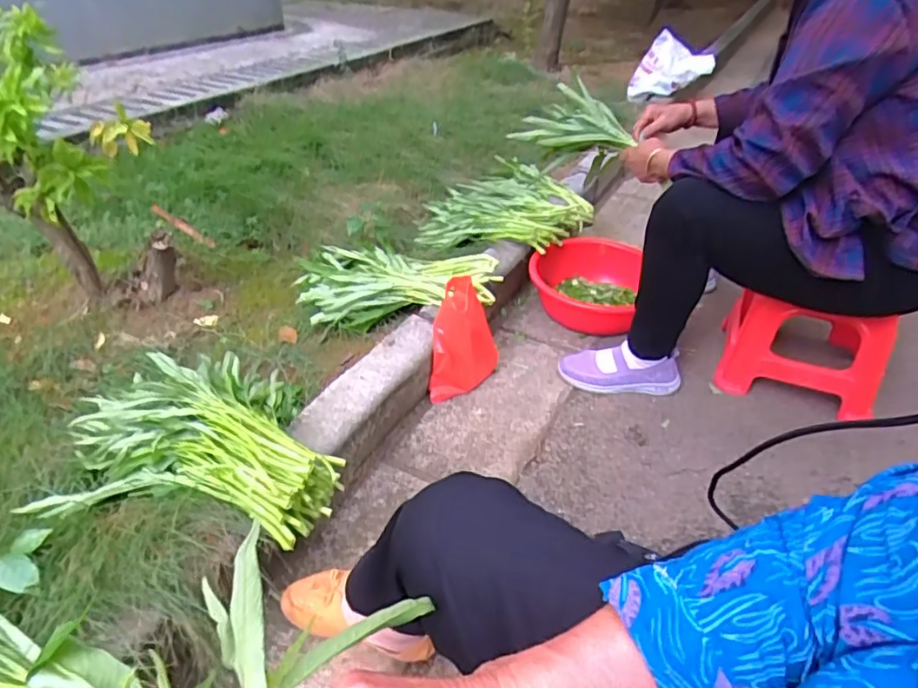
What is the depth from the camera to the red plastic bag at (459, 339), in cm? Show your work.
Edge pixels: (466, 276), (458, 396)
Real size across the line of sight ≈ 24.8 cm
Size in the image = √((466 - 458)² + (396 - 276)²) = 120 px
Focal length ≈ 590 px
Depth = focal length · real size / size in the image = 590 · 24.8 / 120 = 121.9 cm
